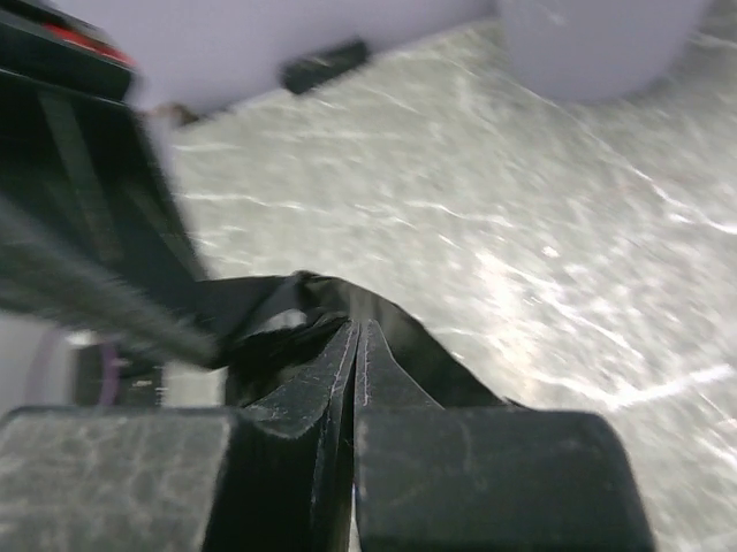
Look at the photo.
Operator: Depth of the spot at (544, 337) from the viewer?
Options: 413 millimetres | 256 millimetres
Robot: 413 millimetres
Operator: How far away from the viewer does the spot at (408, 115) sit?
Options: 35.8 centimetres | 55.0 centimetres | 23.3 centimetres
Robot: 55.0 centimetres
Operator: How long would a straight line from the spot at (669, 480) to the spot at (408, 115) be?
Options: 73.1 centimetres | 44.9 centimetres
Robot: 44.9 centimetres
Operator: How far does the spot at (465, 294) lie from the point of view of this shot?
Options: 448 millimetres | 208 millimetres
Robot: 448 millimetres
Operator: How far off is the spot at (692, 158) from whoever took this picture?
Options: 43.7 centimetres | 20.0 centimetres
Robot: 43.7 centimetres
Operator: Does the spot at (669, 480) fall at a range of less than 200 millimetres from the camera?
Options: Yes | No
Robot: No
